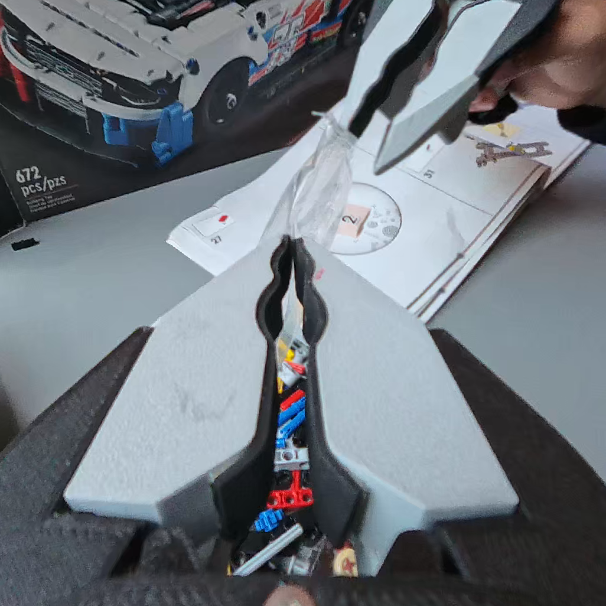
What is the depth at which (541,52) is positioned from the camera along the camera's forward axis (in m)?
0.256

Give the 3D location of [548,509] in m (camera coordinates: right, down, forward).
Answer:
(0.033, 0.027, 0.066)

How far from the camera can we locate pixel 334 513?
3.02 inches

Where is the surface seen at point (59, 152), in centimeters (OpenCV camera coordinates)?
(-18.3, -11.5, 35.1)

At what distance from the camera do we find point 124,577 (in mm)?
54

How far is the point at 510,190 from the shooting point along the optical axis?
38.0 cm

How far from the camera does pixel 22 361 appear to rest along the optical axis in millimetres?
283

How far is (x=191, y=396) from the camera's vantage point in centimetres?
8.1

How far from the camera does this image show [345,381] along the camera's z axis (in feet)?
0.275

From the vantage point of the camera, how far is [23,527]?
62 millimetres

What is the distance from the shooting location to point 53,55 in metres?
0.309

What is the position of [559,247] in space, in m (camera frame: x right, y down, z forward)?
(0.205, -0.046, 0.383)
